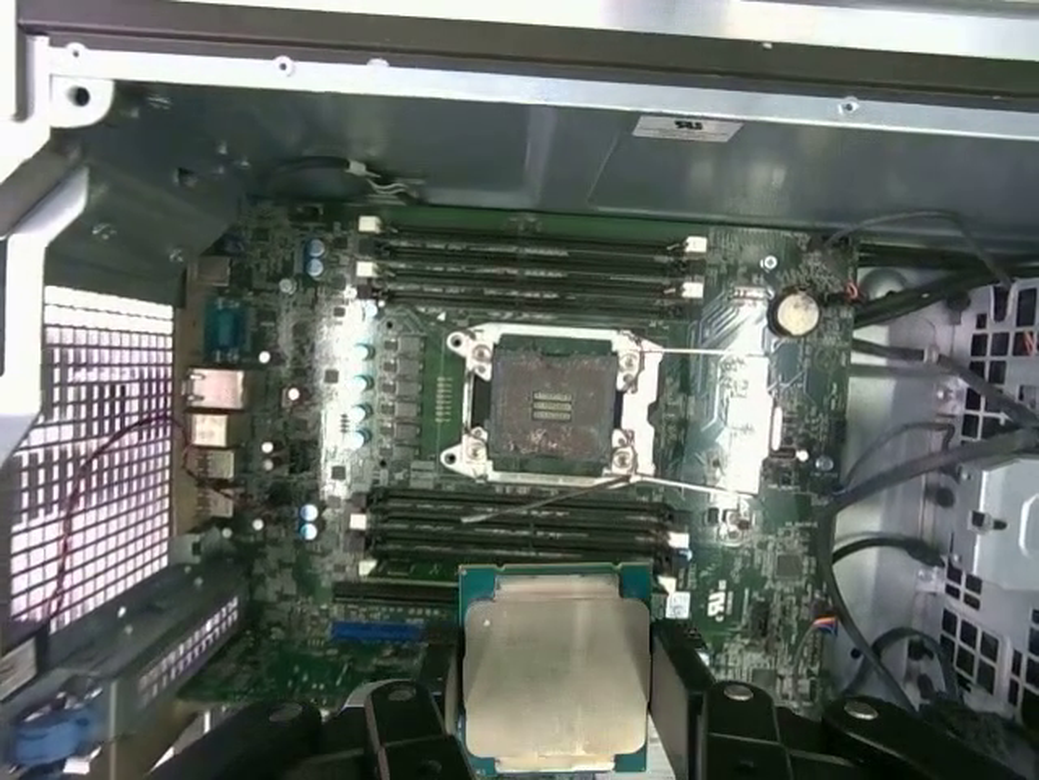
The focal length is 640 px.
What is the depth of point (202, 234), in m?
0.246
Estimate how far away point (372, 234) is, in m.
0.292
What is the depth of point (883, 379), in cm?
32.7
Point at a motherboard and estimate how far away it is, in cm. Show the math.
Position in the image: (434, 390)
Edge pixels: (192, 453), (838, 464)
Span in the image = sqrt((838 - 192)^2 + (464 - 453)^2) = 646 px
True span: about 30.7 cm
Distance = focal length * true span / span in the image = 640 * 30.7 / 646 = 30.4 cm
